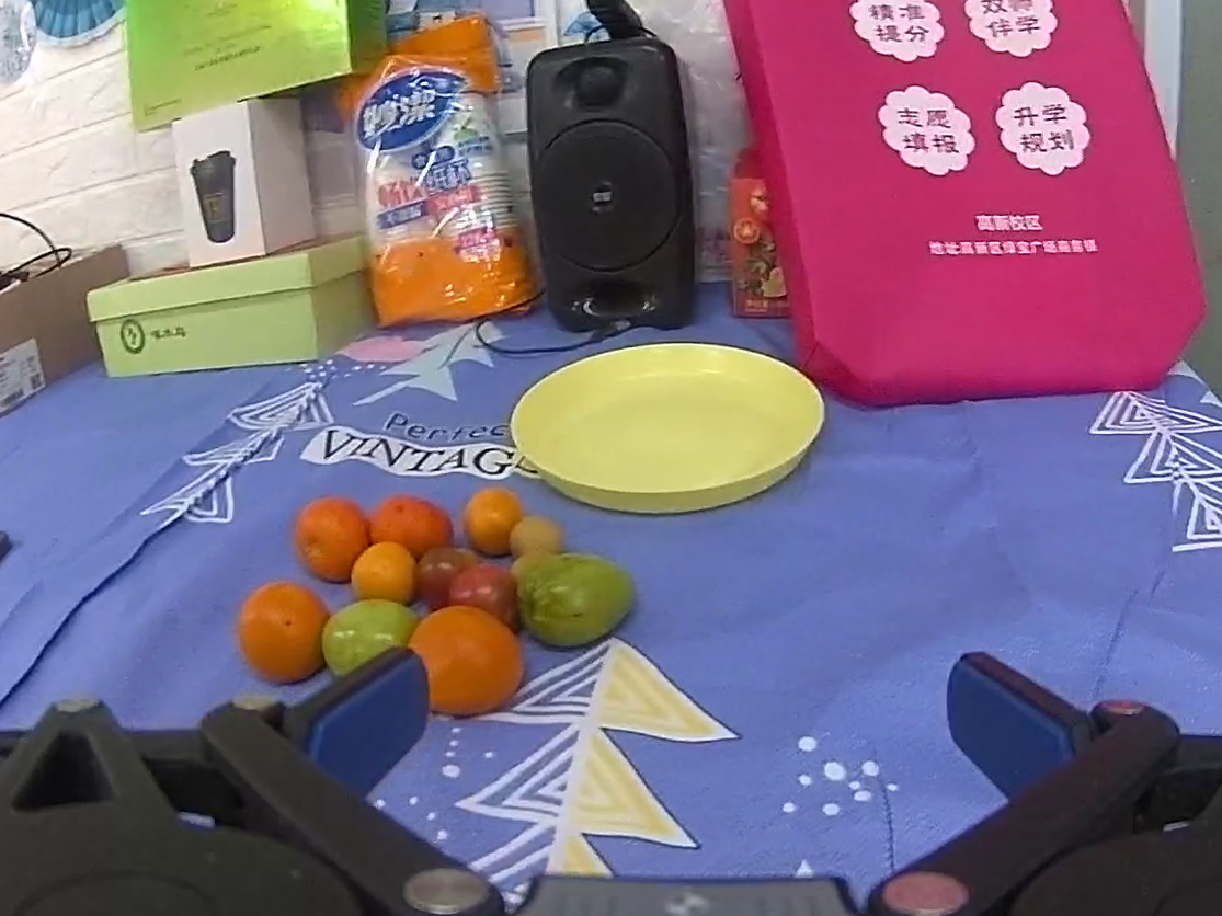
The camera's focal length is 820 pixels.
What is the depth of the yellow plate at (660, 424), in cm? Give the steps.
True size: about 17.9 cm
Edges: (511, 428), (820, 428)
Apparent size = 820 - 511 = 309 px
Distance from the camera = focal length * true size / apparent size = 820 * 17.9 / 309 = 47.5 cm
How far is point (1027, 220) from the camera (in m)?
0.509
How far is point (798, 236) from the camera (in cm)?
49.3
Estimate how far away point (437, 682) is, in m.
0.274
